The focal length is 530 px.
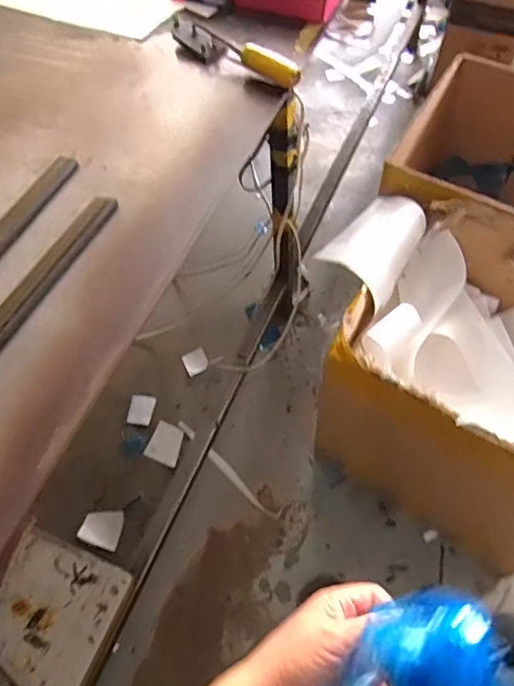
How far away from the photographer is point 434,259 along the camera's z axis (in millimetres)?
1136

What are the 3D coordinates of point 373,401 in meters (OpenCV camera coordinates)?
(0.205, 0.102, 0.928)

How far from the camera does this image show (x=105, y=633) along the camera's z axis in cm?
99.9

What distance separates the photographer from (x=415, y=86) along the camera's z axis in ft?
6.801

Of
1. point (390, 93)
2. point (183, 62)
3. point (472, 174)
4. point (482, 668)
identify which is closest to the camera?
point (482, 668)

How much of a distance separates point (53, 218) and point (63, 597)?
741 mm

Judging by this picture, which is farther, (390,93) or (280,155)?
(390,93)

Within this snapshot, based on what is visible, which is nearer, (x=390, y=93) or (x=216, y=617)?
(x=216, y=617)

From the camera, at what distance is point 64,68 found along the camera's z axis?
3.126 ft

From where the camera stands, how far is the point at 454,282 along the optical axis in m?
1.136

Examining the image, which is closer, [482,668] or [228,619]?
[482,668]

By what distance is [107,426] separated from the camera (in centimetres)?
138.4

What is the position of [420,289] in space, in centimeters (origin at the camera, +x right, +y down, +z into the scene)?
(36.5, -12.0, 118.0)

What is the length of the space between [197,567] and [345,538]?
355 millimetres

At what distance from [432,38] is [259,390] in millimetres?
1757

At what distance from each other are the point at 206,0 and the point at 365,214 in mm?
513

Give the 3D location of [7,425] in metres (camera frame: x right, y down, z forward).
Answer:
(-0.285, 0.094, 0.601)

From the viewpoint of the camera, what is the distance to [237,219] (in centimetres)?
183.2

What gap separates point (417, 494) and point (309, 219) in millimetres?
836

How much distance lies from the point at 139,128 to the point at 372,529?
3.301ft

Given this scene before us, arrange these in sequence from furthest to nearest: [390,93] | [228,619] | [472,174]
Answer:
[390,93], [472,174], [228,619]

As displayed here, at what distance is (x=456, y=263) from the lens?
3.655ft

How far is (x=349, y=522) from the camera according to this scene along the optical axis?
1.267 m
